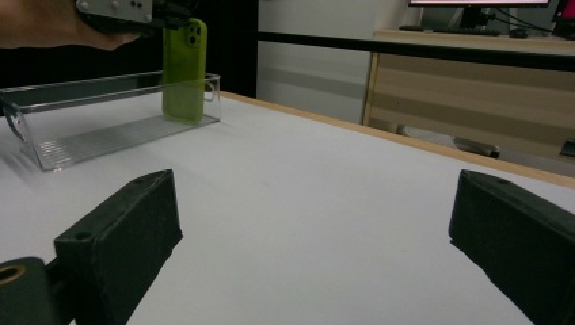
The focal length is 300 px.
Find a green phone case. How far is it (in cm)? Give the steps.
Pixel: (186, 39)
Opposite edges: (181, 120), (186, 27)
Span in pixels = √((186 − 181)² + (120 − 27)²) = 93 px
True span ≈ 13.5 cm
Depth = focal length × true span ÷ span in pixels = 300 × 13.5 ÷ 93 = 43.5 cm
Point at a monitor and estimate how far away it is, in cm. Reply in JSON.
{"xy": [468, 16], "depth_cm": 156.6}
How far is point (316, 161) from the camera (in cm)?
36.9
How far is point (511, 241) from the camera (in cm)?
7.3
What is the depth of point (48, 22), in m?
0.315
